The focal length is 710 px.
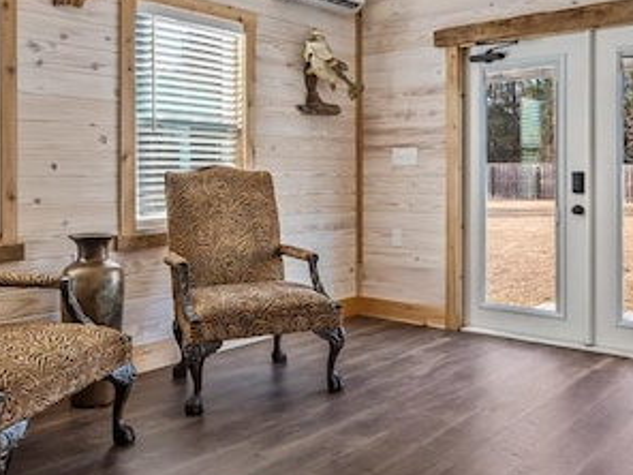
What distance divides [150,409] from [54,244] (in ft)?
3.01

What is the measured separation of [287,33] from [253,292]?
188cm

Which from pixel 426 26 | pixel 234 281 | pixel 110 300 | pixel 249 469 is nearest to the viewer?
pixel 249 469

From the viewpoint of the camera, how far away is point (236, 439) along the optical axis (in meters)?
3.01

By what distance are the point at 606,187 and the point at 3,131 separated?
124 inches

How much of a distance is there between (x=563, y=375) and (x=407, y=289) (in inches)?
60.0

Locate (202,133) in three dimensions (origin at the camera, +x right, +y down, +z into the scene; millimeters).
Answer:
(-659, -624, 4250)

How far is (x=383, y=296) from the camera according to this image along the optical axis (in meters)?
5.14

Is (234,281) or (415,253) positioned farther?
(415,253)

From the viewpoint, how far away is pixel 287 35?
4.61 meters

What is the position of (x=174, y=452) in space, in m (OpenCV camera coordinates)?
(-0.52, 0.81, 2.90)

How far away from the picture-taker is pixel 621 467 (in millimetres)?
2558

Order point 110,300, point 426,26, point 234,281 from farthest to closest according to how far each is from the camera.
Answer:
1. point 426,26
2. point 234,281
3. point 110,300

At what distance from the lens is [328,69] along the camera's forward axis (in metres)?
4.68

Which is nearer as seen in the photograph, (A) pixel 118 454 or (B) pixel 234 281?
(A) pixel 118 454

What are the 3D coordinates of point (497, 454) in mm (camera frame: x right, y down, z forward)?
(694, 814, 2723)

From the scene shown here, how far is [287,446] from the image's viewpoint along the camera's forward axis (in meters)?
2.92

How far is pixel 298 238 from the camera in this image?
4.75m

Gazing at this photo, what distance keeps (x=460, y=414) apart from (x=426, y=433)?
277 mm

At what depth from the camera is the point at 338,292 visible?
16.7 feet

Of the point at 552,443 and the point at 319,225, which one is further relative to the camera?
the point at 319,225

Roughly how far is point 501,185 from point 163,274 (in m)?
2.13

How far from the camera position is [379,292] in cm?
517
